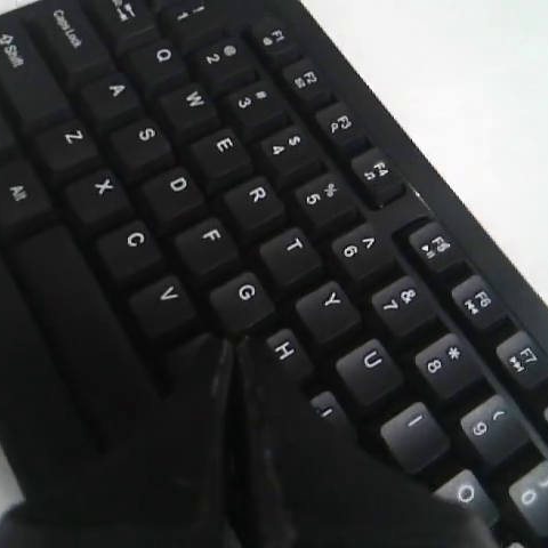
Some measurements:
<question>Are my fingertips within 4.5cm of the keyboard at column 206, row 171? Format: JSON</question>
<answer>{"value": false}</answer>
